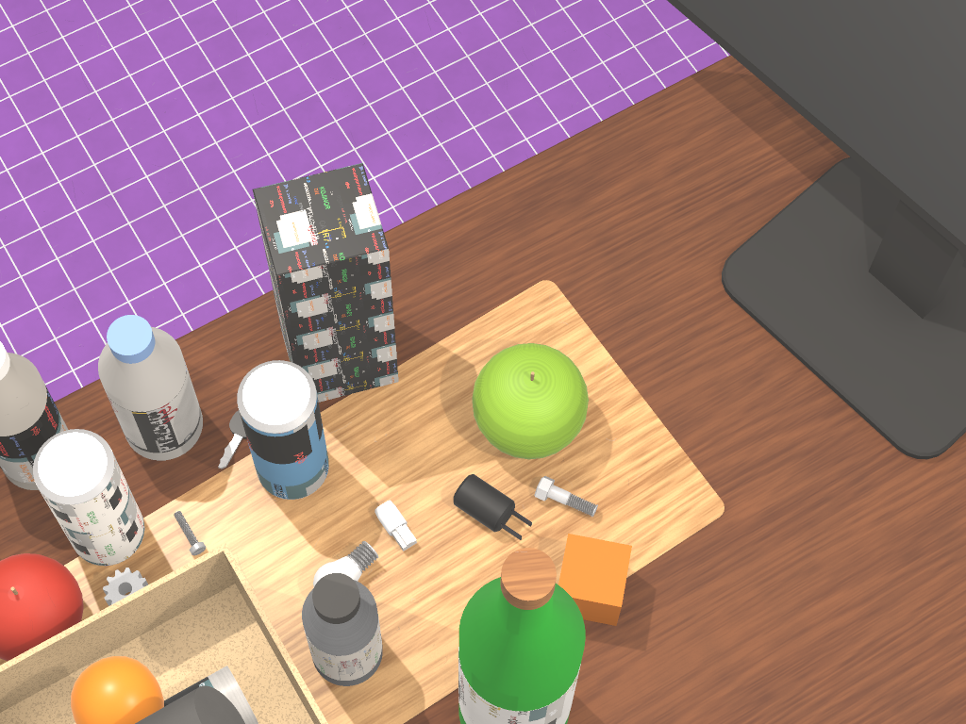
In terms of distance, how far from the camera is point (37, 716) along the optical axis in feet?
4.085

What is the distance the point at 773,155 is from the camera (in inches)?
56.89

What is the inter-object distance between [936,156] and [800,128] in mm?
262

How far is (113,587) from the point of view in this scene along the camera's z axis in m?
1.264

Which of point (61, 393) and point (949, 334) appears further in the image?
point (61, 393)

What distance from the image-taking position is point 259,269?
2.418 m

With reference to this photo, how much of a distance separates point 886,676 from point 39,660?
58.1 centimetres

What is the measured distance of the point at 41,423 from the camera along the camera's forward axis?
1.238 metres

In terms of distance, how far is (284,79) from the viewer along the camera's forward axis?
2.544 metres

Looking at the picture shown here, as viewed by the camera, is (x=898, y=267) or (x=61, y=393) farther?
(x=61, y=393)

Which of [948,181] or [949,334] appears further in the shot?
[949,334]

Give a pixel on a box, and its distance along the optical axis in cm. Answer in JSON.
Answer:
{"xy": [331, 279], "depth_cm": 118.1}

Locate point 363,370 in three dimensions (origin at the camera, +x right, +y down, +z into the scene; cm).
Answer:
(-8.7, 0.6, 132.0)

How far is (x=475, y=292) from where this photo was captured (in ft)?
4.562

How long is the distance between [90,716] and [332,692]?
7.09 inches

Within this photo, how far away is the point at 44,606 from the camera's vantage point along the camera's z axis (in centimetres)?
121.4

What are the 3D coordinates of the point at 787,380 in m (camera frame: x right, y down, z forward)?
(0.229, 0.014, 1.363)

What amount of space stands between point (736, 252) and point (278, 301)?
14.65 inches

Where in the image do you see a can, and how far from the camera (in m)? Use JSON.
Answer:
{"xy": [89, 496], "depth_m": 1.176}
